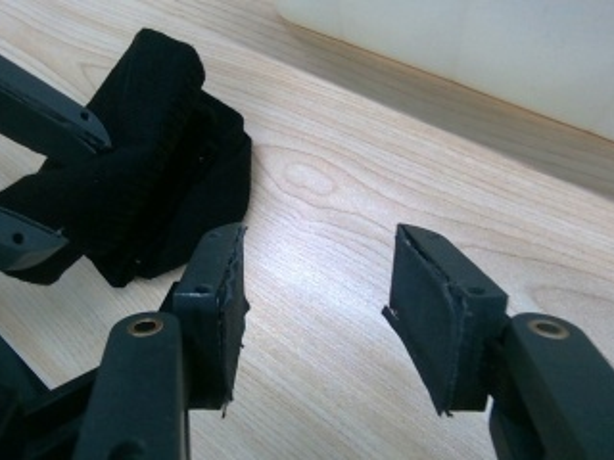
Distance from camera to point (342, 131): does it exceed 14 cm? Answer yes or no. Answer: Yes
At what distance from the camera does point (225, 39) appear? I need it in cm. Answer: It's 22.6 cm away.
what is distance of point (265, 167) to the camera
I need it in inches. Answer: Somewhere near 7.4 in.
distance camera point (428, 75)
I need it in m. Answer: 0.195 m or so.
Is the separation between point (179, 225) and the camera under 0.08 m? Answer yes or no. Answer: No
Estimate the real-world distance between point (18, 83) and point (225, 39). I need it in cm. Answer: Straight line: 13.0 cm.
